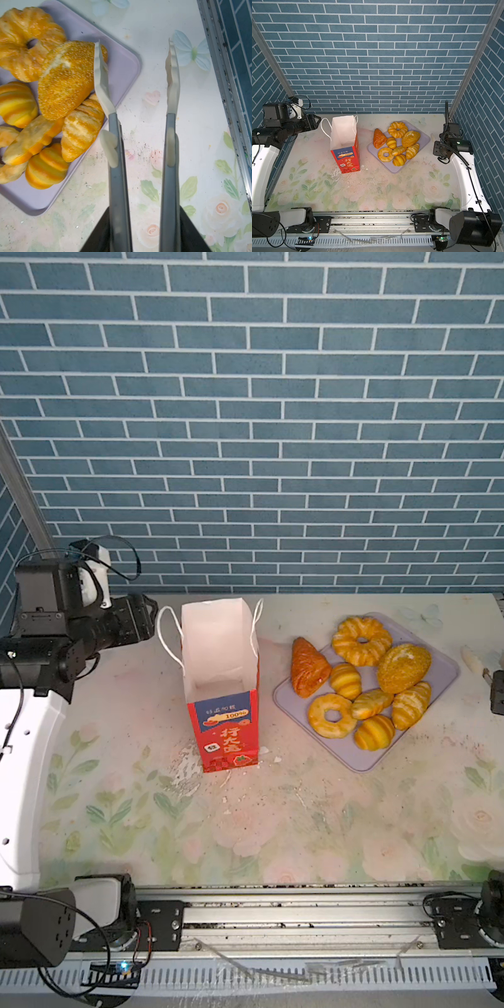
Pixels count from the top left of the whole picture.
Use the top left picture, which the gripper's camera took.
> What depth would a depth sensor at the camera report for the roll at [15, 104]? No need to be exact. Spell it out.
three hundred millimetres
> Give me the range from the camera to pixel [5, 179]. No need to be exact. Spell it out.
two hundred ninety-seven millimetres
> Find the distance between pixel [210, 50] and the roll at [15, 104]. No need to be exact. Spell it out.
four hundred thirty-one millimetres
> Tell me if pixel [210, 50] is nearer to the camera than 140 millimetres. Answer yes or no.
no
> depth check: pixel [179, 26] vs pixel [49, 160], which is farther
pixel [179, 26]
> Can you tell how far pixel [160, 13] is from the camera? No need to be exact. Spell it out.
three hundred forty-three millimetres
> Between pixel [160, 13] and pixel [151, 70], how far is it? No need to be exact. Spell it out.
one hundred thirty-four millimetres
